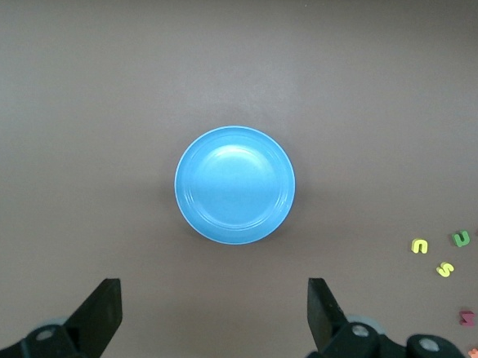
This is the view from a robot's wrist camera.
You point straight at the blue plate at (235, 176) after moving 1.0 cm right and 1.2 cm up.
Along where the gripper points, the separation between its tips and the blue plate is 37.4 cm.
